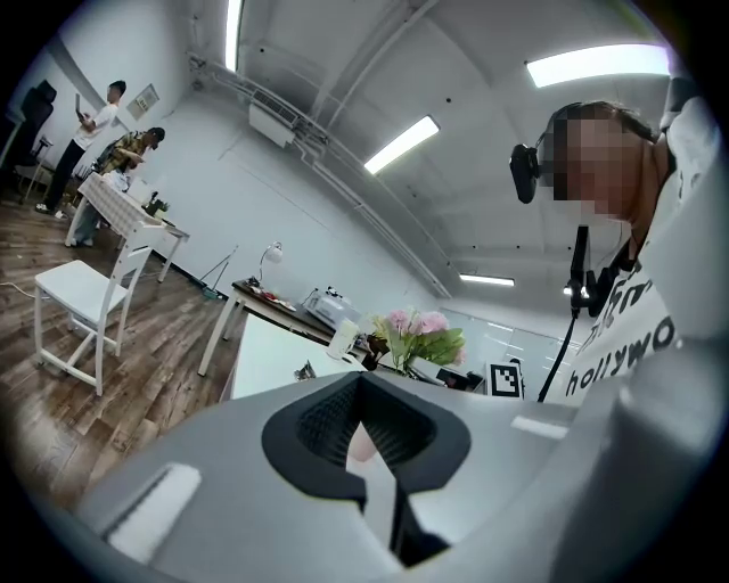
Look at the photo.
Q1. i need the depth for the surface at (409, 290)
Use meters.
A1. It's 4.676 m away.

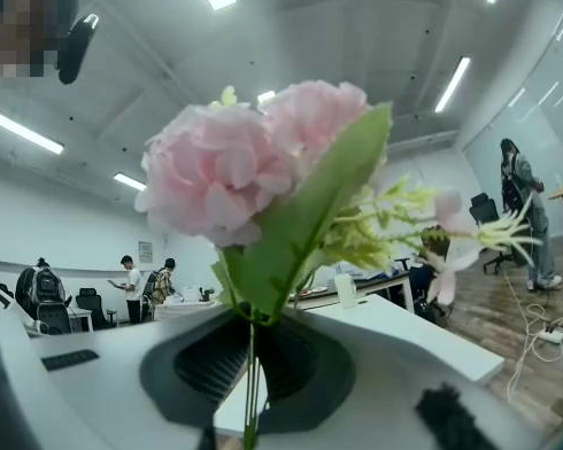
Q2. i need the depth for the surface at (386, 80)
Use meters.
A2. It's 2.572 m away.

